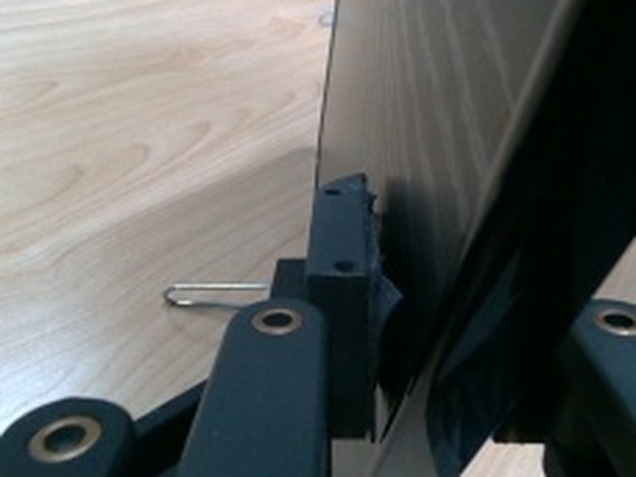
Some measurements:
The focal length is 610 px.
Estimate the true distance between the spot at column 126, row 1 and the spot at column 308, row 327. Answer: Straight line: 42.1 cm.
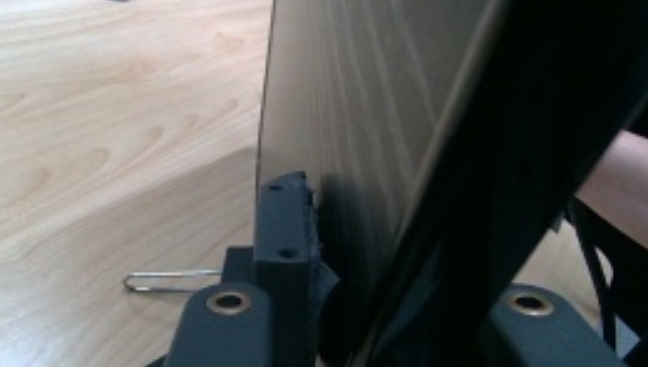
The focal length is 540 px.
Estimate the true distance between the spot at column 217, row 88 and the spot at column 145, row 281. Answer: Straight line: 20.4 cm.
